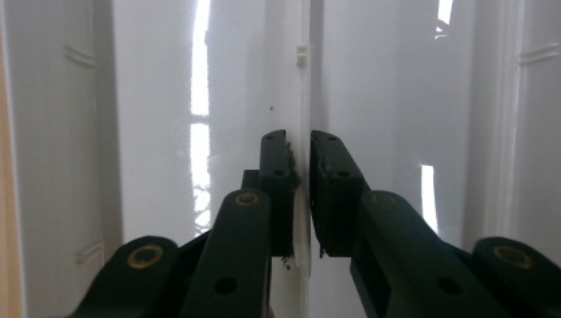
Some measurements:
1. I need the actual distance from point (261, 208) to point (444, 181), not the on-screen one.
Approximately 13.8 centimeters
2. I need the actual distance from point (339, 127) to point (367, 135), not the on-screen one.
Approximately 1.7 centimeters
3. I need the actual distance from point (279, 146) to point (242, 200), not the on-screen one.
Approximately 3.0 centimeters
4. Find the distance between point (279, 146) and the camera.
Approximately 10.0 centimeters
